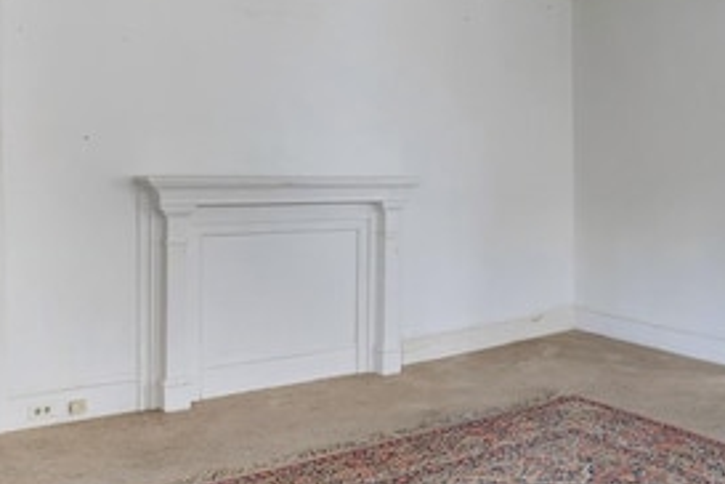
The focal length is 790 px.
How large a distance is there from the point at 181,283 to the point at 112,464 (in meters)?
1.03

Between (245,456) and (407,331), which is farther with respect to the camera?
(407,331)

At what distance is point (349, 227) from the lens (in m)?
4.85

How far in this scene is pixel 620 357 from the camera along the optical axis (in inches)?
195

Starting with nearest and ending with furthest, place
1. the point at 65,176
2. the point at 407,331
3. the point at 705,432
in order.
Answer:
the point at 705,432 < the point at 65,176 < the point at 407,331

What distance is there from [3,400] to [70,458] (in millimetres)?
605

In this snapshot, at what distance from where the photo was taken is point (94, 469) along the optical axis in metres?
3.59

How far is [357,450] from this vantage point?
3.58 m

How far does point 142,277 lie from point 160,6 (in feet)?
4.61

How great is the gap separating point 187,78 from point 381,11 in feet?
4.19

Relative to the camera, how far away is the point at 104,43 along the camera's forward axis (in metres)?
4.23

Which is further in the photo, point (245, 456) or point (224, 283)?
point (224, 283)

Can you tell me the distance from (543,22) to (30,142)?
337cm

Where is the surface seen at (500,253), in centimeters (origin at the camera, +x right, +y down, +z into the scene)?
(99, 8, 551)

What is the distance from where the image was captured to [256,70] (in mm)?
4608

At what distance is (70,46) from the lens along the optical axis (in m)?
4.16

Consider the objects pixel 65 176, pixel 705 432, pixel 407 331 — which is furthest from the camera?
pixel 407 331

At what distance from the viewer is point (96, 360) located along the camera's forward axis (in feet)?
14.2

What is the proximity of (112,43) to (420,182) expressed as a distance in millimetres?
1940

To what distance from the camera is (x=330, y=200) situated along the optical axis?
4.74m

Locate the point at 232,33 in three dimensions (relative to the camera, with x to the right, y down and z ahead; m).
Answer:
(-0.68, -1.16, 4.53)

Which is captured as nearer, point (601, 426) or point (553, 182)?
point (601, 426)

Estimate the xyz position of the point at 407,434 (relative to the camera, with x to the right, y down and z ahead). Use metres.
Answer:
(0.24, 0.88, 3.75)
